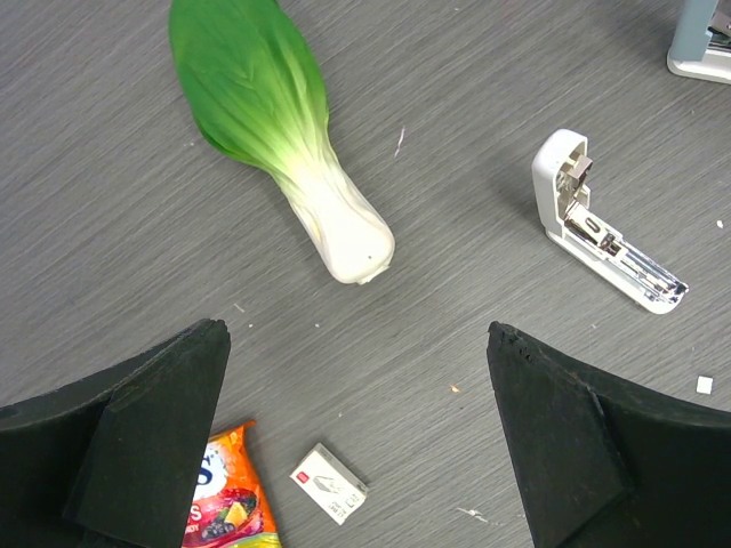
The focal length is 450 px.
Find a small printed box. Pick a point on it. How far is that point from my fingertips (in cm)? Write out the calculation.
Where the fingertips would meet: pixel (356, 331), depth ≈ 14.9 cm
Small printed box: pixel (321, 474), depth ≈ 33.7 cm
Forward = object depth - fingertip depth = 33.7 - 14.9 = 18.8 cm
Right of the fingertips ≈ -3.1 cm
Down from the fingertips ≈ 13.1 cm
Straight-line distance = sqrt(forward^2 + right^2 + down^2) = sqrt(18.8^2 + (-3.1)^2 + 13.1^2) = 23.1 cm
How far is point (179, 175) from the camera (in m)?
0.378
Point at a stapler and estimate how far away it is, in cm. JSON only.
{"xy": [562, 164], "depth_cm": 22.9}
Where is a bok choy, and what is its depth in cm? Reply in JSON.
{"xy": [249, 77], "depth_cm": 30.2}
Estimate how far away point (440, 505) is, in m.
0.342
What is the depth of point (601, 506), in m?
0.080
